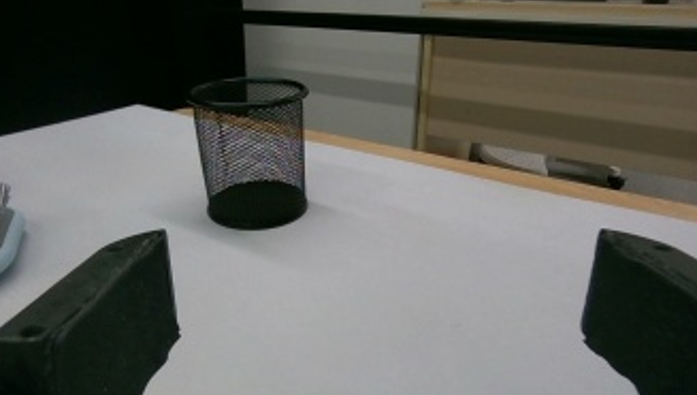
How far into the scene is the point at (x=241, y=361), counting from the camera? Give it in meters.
0.226
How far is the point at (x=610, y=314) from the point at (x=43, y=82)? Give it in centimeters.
120.2
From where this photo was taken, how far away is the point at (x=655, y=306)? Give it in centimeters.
7.5
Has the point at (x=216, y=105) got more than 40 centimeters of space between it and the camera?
No
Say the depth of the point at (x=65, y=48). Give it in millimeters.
1039
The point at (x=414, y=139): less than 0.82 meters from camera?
No
